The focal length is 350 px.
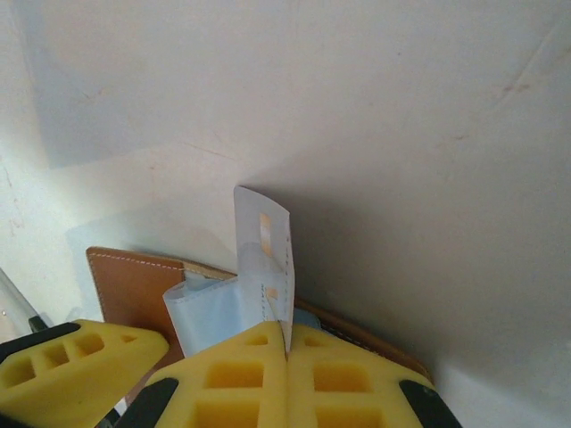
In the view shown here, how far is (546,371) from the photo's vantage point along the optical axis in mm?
72

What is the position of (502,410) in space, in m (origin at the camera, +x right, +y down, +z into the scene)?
(0.051, 0.046, 0.082)

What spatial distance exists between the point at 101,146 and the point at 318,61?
0.417 feet

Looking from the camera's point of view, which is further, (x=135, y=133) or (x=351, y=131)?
(x=135, y=133)

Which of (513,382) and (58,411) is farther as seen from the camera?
(58,411)

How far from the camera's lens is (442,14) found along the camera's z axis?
0.06 metres

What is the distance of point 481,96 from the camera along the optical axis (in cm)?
6.3

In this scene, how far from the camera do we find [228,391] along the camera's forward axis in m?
0.06

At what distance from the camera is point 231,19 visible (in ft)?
0.30

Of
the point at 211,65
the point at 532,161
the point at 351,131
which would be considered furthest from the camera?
the point at 211,65

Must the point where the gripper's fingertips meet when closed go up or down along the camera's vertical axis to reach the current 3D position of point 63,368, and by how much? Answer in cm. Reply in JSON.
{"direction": "down", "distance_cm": 2.6}

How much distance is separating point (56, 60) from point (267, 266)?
14.9 centimetres

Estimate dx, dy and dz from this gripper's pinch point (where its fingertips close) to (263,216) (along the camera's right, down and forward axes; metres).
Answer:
(-0.007, -0.033, 0.007)

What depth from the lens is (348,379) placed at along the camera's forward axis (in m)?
0.07

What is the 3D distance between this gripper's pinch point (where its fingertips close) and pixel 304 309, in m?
0.02

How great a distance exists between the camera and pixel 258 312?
116mm

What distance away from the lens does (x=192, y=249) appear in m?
0.14

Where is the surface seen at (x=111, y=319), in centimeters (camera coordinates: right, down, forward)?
(-9.3, 5.7, 18.7)

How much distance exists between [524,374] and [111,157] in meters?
0.17

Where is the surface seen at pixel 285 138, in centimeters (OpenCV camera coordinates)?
(0.1, -2.0, 9.5)

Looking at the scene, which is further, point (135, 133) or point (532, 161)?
point (135, 133)

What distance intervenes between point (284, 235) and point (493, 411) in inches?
2.59

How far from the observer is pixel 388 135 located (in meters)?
0.08

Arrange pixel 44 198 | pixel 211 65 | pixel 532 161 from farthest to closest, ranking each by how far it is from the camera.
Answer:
pixel 44 198 → pixel 211 65 → pixel 532 161

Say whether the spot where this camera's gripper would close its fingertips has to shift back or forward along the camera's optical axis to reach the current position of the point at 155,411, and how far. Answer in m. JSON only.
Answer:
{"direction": "back", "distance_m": 0.040}

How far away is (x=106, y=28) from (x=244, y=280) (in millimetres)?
108
